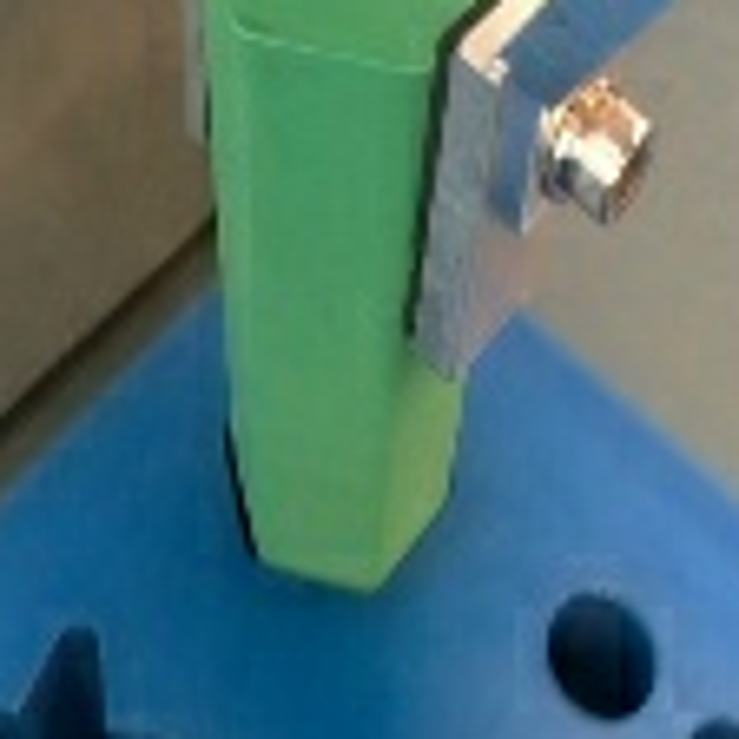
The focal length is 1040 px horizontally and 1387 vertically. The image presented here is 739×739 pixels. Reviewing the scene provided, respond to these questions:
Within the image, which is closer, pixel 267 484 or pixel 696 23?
pixel 267 484

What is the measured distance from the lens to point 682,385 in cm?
26.8

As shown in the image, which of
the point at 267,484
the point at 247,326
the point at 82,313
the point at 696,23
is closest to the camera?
the point at 247,326

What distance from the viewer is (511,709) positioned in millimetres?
174

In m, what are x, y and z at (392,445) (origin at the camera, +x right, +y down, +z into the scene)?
(0.003, 0.009, 0.159)

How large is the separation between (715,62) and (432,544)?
0.193 meters

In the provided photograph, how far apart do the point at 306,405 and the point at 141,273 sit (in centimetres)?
13.1

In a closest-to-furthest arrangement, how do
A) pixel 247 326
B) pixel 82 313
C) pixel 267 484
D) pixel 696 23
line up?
pixel 247 326 < pixel 267 484 < pixel 82 313 < pixel 696 23

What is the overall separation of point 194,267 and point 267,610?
0.373 feet

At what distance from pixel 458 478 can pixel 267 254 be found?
71mm

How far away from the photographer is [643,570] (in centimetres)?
18.7

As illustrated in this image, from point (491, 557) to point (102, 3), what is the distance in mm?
153

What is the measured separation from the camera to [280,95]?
120mm

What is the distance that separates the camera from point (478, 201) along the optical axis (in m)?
0.120

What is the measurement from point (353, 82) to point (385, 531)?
0.072 meters

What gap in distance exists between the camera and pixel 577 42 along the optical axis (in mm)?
109

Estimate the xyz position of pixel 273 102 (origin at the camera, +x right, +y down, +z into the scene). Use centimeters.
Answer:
(-1.1, -2.3, 12.0)

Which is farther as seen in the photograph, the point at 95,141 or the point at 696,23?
the point at 696,23

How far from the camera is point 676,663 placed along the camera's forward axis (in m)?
0.179

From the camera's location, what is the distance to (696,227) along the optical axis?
0.294 m

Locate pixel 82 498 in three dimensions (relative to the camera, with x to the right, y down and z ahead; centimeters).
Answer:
(-5.4, 1.8, 19.0)

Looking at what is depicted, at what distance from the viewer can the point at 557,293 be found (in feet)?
0.919

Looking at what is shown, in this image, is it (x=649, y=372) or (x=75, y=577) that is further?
(x=649, y=372)
